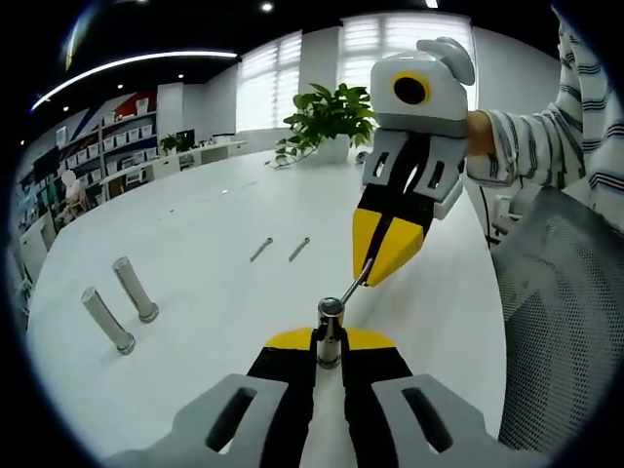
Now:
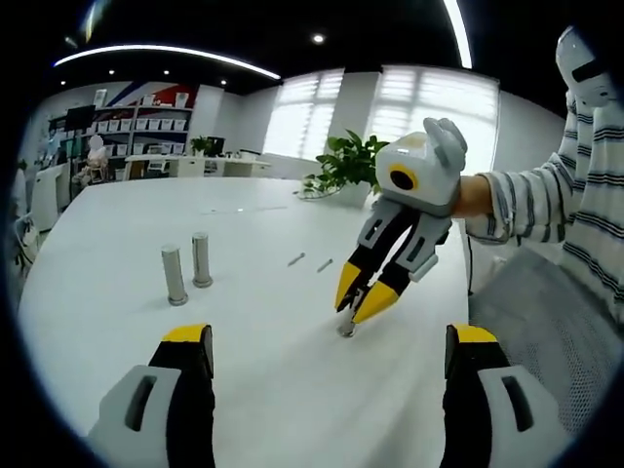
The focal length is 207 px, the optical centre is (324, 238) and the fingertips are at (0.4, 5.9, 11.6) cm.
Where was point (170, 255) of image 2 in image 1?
[90, 303]
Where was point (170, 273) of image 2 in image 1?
[103, 322]
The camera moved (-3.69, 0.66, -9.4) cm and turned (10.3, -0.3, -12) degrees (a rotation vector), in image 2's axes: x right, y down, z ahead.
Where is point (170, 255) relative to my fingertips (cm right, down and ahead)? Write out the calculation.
Same point in image 1: (90, 303)
Lens distortion: too large to triangulate
Depth by eye: about 15.7 cm
Right of the camera: about -14.9 cm
Down from the camera: about 1.7 cm
Offset = (right, down, depth) - fingertips = (-14.9, 1.7, 15.7) - (0.4, 5.9, 11.6) = (-15.3, -4.2, 4.1) cm
Between the fingers? no
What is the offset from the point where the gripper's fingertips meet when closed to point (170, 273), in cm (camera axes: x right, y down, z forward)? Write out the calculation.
Same point in image 1: (103, 322)
Lens distortion: too large to triangulate
Depth by eye: about 16.3 cm
Right of the camera: about -15.5 cm
Down from the camera: about 3.6 cm
Offset = (right, down, depth) - fingertips = (-15.5, 3.6, 16.3) - (0.4, 5.9, 11.6) = (-15.9, -2.3, 4.7) cm
Between the fingers? no
